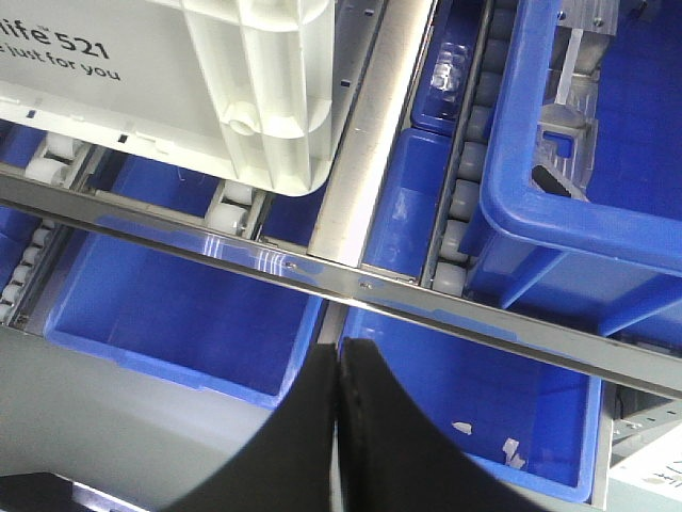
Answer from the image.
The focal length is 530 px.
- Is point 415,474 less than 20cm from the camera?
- yes
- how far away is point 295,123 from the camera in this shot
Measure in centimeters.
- 30.8cm
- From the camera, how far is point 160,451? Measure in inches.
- 42.0in
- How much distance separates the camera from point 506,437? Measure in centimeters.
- 80.1cm
